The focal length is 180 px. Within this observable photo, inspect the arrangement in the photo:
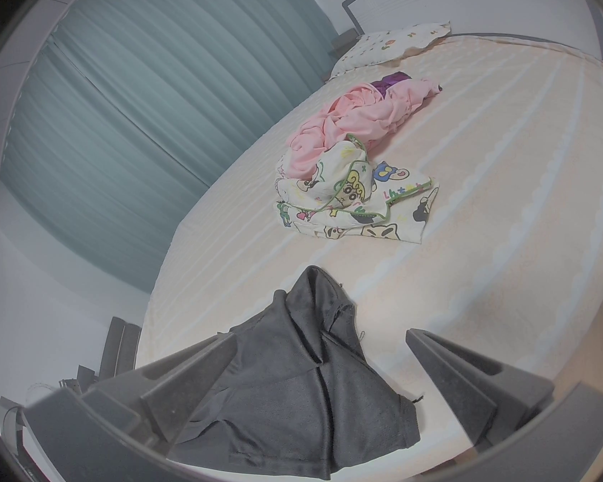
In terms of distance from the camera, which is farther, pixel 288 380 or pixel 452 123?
pixel 452 123

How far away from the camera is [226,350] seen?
0.078 m

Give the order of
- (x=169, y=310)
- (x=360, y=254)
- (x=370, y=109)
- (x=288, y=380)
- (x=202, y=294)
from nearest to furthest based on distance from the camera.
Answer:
(x=288, y=380) < (x=360, y=254) < (x=370, y=109) < (x=202, y=294) < (x=169, y=310)

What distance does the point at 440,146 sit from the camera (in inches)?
8.23

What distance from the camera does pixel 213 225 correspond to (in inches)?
24.94

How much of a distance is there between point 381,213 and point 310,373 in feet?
0.597

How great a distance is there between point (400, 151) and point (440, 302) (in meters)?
0.240

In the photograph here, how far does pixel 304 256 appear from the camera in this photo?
0.264 meters

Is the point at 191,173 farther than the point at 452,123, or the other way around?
the point at 191,173

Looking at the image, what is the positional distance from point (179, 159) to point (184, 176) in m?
0.154

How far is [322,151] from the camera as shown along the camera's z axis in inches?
10.43

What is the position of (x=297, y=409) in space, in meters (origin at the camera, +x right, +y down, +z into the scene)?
(-0.007, 0.165, 0.144)

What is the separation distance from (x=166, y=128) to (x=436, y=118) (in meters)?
1.704

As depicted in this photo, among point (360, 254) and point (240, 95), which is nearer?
point (360, 254)

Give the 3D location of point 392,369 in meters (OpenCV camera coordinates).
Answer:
(0.074, 0.106, 0.123)

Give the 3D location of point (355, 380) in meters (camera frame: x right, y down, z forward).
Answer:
(0.042, 0.114, 0.125)

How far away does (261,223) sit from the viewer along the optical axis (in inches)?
15.72

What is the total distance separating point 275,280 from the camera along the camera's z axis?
27.4cm

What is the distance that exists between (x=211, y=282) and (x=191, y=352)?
0.383 meters

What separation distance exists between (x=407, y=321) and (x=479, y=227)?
115 millimetres

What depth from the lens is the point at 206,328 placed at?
32.5cm

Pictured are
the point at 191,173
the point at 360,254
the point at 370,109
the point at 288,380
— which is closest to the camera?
the point at 288,380

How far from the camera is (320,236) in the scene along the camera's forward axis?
0.857 ft
